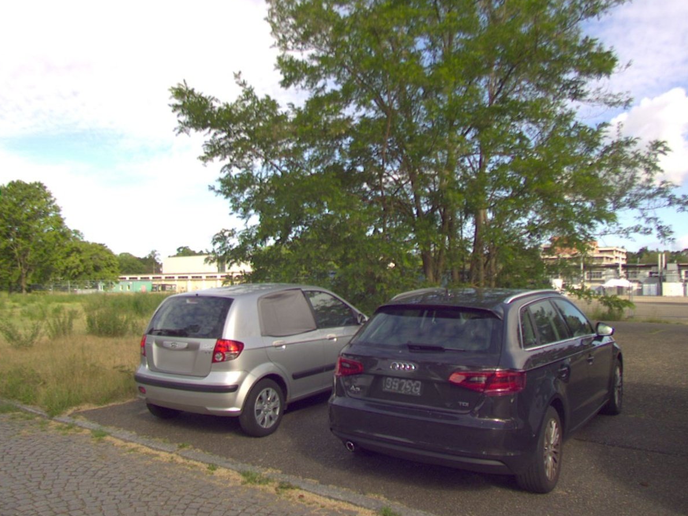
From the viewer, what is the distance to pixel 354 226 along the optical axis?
9.23m

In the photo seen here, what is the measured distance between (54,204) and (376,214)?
5532 centimetres

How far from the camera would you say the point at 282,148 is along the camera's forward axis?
1019 cm

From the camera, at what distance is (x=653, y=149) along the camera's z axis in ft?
35.4

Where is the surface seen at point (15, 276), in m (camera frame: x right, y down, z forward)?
(-31.28, 1.71, 52.78)

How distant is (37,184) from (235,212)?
5001cm

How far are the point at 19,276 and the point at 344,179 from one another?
52739 millimetres

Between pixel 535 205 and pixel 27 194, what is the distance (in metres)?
54.1

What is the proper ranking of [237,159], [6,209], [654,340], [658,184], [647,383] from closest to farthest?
[647,383] < [237,159] < [654,340] < [658,184] < [6,209]

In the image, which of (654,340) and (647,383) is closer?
(647,383)

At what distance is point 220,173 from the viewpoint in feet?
34.7

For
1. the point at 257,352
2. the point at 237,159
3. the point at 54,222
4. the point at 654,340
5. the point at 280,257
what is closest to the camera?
the point at 257,352

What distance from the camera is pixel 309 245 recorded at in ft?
37.5

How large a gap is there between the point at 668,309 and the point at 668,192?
31276mm

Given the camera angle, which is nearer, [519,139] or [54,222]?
[519,139]

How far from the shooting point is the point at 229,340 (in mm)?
5454

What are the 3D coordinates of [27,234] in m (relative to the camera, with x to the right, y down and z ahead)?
(-29.65, -2.18, 52.19)

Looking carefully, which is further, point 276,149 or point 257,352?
point 276,149

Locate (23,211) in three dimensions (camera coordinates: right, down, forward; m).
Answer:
(-30.05, -4.25, 52.27)

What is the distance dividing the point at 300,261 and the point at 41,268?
52.5m

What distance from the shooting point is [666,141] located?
1053 cm

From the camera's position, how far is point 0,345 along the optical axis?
13.9 meters

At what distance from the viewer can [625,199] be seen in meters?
15.4
